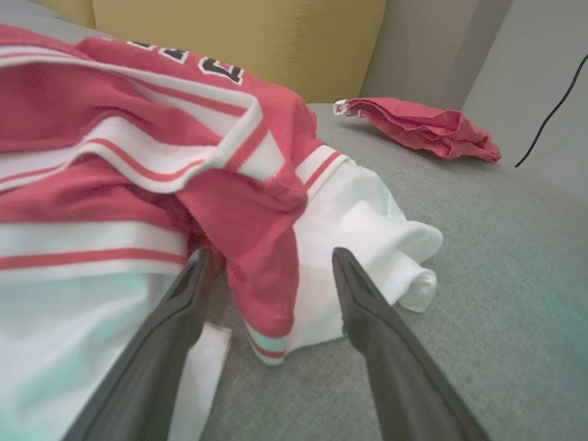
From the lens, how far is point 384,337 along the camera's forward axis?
69 millimetres

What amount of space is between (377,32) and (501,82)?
372 millimetres

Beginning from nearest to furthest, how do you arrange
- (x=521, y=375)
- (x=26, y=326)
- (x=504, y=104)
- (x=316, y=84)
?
(x=26, y=326)
(x=521, y=375)
(x=316, y=84)
(x=504, y=104)

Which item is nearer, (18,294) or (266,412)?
(18,294)

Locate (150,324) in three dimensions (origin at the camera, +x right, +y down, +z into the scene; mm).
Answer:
(-34, 25, 68)

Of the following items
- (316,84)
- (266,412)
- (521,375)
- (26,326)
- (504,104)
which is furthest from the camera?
(504,104)

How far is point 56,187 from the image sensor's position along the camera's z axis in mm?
85

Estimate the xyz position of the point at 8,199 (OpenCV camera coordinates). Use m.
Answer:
(-0.083, -0.006, 0.079)

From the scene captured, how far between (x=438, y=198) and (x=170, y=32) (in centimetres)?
88.8

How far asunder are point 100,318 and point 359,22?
30.19 inches

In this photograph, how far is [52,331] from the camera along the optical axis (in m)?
0.081

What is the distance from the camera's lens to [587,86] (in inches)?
28.50

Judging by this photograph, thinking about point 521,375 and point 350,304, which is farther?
point 521,375

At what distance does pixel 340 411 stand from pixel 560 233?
298mm

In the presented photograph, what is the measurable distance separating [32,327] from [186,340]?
5.0 centimetres

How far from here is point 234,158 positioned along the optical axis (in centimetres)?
8.1

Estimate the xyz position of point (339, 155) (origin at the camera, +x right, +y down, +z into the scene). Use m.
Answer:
(0.027, -0.039, 0.188)

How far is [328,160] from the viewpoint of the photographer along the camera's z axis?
183 mm

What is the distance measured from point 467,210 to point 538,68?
0.774m

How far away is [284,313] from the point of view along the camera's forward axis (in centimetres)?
9.7

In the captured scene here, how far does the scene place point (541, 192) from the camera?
1.211 ft

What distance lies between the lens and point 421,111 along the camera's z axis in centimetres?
33.9

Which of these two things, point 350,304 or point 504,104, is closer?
point 350,304
